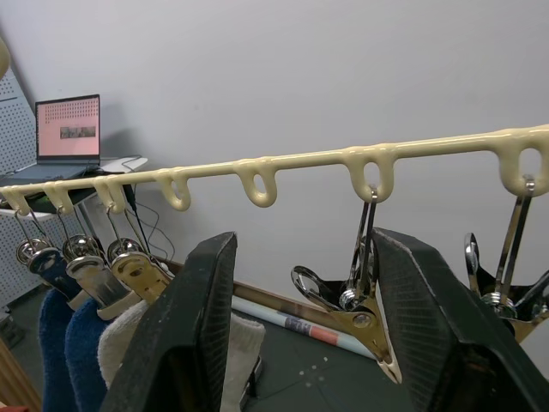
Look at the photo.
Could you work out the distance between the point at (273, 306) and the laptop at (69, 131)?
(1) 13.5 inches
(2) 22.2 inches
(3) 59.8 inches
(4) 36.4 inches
4

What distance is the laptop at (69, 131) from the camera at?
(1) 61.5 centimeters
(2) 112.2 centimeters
2

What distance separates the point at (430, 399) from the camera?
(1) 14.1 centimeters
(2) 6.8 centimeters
2

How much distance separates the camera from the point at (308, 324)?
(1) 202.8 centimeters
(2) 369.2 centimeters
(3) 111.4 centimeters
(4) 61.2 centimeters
3

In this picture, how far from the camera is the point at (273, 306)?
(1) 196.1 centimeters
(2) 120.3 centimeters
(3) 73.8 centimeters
2

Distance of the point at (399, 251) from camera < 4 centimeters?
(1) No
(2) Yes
1

